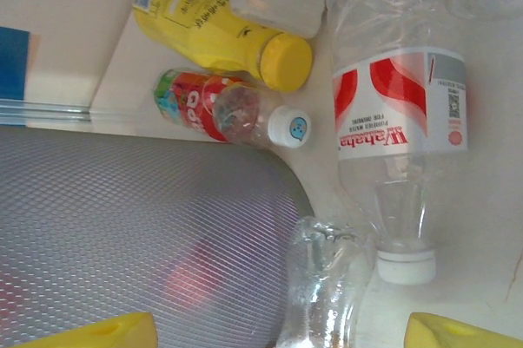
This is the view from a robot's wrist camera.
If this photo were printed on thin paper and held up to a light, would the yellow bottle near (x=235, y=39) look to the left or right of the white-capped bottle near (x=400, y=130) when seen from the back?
Right
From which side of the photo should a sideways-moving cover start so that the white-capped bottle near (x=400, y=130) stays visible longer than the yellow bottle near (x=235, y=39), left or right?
Left
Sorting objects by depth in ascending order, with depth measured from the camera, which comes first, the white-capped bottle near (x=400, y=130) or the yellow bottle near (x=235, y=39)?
The white-capped bottle
